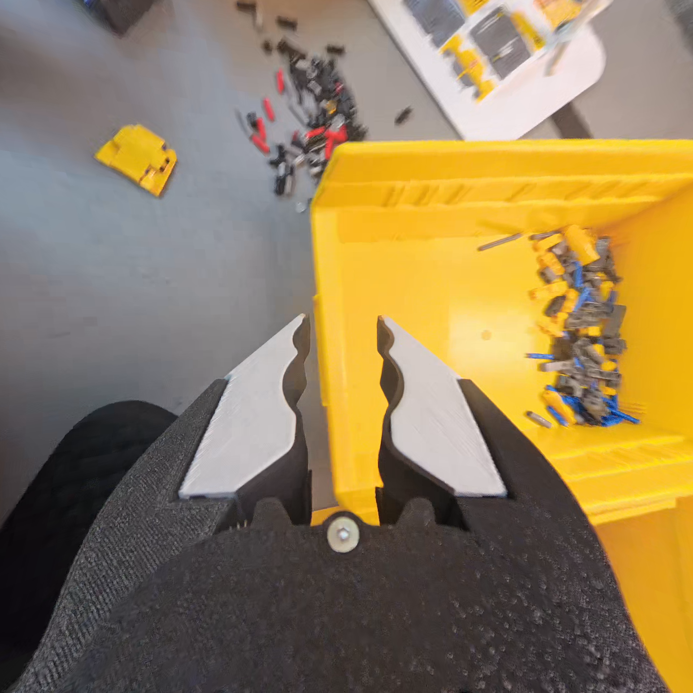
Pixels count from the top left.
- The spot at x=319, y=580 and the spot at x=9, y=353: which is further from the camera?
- The spot at x=9, y=353
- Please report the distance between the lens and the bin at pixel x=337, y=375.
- 201 mm
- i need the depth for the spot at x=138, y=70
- 235 mm
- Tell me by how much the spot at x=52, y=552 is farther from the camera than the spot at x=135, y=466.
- 139 mm
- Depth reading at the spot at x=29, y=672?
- 41 mm
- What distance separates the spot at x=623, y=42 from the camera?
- 288 mm
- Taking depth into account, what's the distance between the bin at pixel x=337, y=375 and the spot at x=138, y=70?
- 295 mm
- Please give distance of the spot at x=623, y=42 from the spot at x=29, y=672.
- 532 mm
